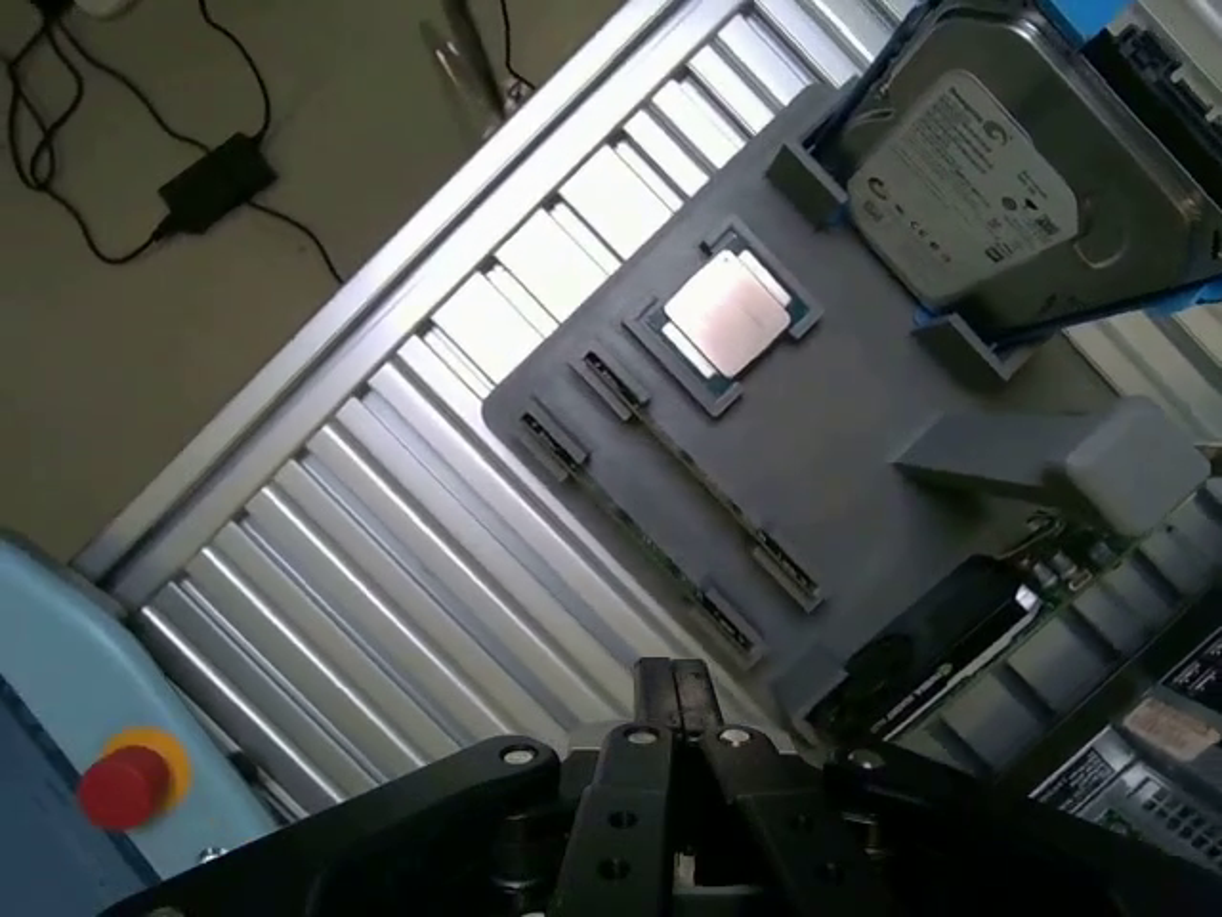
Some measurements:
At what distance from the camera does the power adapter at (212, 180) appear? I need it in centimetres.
117.9
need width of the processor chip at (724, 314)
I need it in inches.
1.9
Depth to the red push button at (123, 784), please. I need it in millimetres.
284
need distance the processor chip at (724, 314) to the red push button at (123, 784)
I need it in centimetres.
29.9
